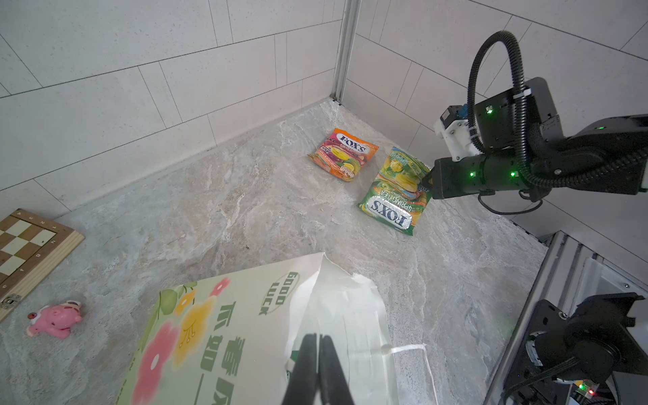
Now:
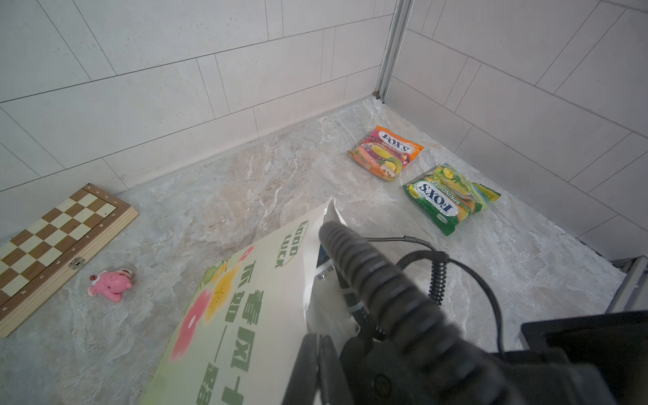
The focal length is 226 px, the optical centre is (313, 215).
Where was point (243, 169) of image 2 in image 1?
[201, 179]
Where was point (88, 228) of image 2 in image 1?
[22, 260]
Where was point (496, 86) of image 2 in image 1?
[437, 89]
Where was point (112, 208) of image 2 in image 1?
[51, 234]
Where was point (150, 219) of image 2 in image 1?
[98, 242]
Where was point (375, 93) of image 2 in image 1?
[331, 95]
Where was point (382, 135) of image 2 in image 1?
[340, 137]
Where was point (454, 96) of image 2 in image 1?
[403, 97]
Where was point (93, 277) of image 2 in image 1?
[32, 315]
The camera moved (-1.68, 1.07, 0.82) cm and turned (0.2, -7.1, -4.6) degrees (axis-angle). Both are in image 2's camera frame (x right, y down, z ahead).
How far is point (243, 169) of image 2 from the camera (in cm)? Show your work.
Same point in image 1: (201, 179)
Lens distortion: small
Corrected for the turn = (201, 179) rotated by (-0.2, 7.1, 4.6) degrees = (237, 174)
Disparity in x = 237 - 243 = -6 px, too small to triangulate
Depth ≈ 54.7 cm
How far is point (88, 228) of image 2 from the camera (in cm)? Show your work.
Same point in image 1: (22, 260)
Lens distortion: small
Corrected for the turn = (22, 260) rotated by (-0.2, 7.1, 4.6) degrees = (84, 235)
Disparity in y = 235 - 228 = 7 px, too small to triangulate
Depth ≈ 41.0 cm
